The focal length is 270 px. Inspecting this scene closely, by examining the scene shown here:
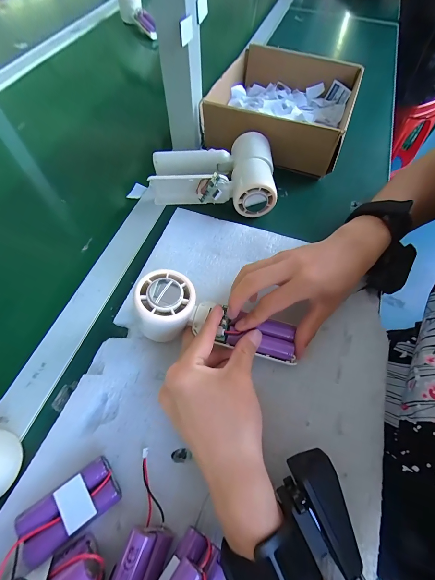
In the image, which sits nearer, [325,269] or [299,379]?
[325,269]

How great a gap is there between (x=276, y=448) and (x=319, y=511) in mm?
61

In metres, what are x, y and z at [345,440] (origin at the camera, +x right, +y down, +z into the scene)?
(0.114, 0.133, 0.240)

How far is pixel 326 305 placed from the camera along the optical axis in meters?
0.26

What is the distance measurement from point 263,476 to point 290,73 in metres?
0.65

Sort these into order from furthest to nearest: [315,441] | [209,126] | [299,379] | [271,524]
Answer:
[209,126]
[299,379]
[315,441]
[271,524]

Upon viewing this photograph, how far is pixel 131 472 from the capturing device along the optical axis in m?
0.23

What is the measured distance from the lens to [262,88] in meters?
0.49

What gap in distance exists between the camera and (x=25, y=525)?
0.631 feet

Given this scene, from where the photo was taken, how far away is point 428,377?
25.0cm

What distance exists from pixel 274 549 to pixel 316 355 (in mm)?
159

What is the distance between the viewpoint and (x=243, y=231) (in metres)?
0.35

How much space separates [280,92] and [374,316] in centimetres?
41.9

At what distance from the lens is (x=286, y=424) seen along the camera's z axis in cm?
25.0

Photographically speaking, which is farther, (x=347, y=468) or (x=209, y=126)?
(x=209, y=126)

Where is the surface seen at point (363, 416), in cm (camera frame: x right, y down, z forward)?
(13.5, 11.8, 25.1)

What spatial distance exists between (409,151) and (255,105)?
1.36 m

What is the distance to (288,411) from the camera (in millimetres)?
255

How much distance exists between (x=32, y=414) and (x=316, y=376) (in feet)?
0.90

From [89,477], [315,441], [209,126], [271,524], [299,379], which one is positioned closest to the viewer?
[271,524]

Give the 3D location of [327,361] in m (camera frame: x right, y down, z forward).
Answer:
(0.110, 0.072, 0.271)

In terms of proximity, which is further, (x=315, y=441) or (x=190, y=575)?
(x=315, y=441)

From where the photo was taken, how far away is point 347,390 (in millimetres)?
261
